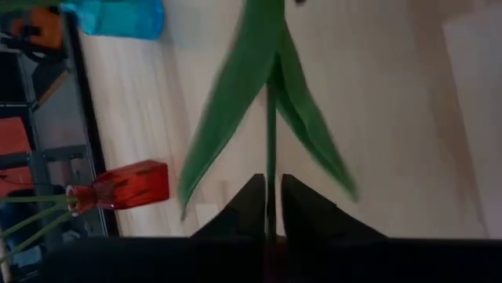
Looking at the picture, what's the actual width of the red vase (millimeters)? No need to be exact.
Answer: Around 51 mm
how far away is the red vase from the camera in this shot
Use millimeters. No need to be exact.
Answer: Around 316 mm
